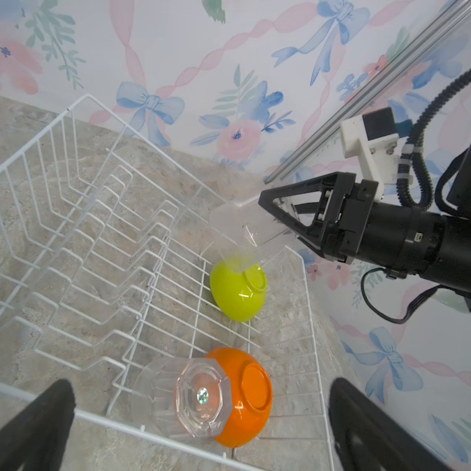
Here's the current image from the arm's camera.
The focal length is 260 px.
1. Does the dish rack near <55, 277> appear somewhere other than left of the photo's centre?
No.
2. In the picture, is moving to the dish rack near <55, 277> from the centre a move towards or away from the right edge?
Away from.
